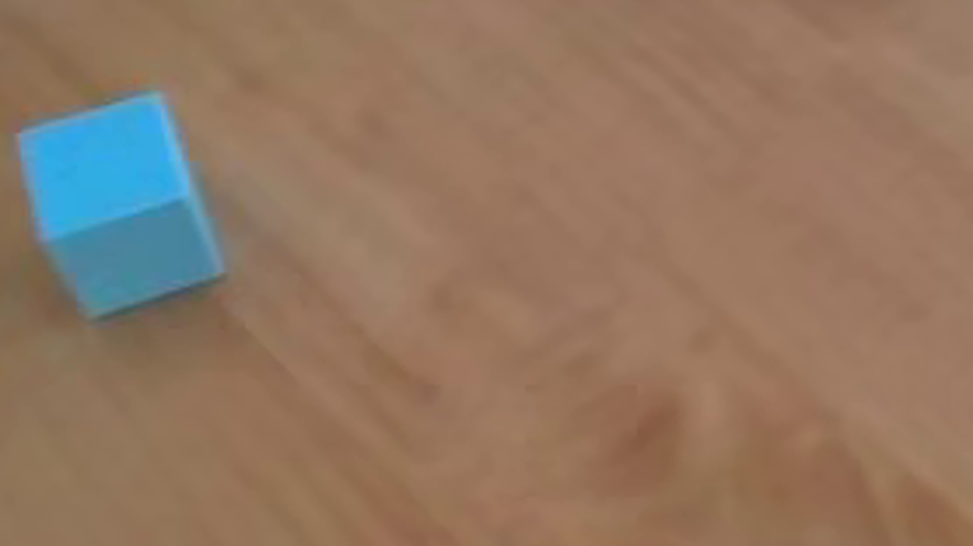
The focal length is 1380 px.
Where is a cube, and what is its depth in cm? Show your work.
Pixel: (120, 215)
Edges: (85, 112), (147, 298)
Span in pixels = sqrt((147 - 85)**2 + (298 - 112)**2) = 196 px
Real span ~ 4.1 cm
Distance = focal length * real span / span in pixels = 1380 * 4.1 / 196 = 28.9 cm
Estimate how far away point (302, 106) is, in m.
0.328
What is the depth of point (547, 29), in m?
0.339
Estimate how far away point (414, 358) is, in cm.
29.2
